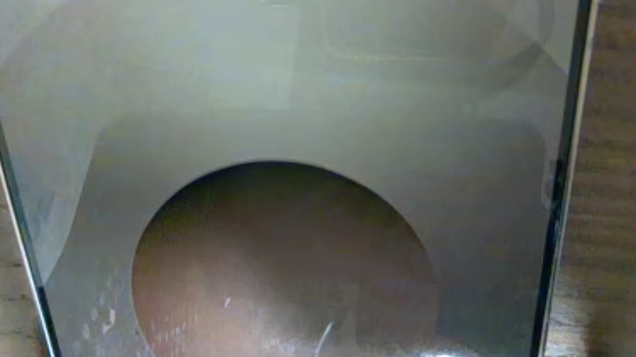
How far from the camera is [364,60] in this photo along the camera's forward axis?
0.066 metres

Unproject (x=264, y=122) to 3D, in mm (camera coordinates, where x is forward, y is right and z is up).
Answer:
(70, -7, 7)

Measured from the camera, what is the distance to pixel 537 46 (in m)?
0.067

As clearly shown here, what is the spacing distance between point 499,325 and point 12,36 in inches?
2.99

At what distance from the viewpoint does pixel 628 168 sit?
7.9 centimetres

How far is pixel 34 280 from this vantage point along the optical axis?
0.085 m

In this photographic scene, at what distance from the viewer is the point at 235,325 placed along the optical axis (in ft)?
0.270

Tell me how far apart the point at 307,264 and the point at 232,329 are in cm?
1.6

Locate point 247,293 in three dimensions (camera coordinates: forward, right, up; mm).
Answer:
(80, -10, -17)

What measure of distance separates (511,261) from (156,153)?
0.164ft

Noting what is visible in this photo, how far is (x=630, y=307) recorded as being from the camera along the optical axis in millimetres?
86

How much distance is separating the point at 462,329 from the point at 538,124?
0.031m

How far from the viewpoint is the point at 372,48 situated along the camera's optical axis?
66mm

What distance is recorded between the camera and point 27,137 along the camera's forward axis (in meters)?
0.074

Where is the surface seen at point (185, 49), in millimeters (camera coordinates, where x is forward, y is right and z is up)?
(67, -16, 15)

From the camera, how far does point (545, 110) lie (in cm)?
6.8

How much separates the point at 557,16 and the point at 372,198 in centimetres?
3.2
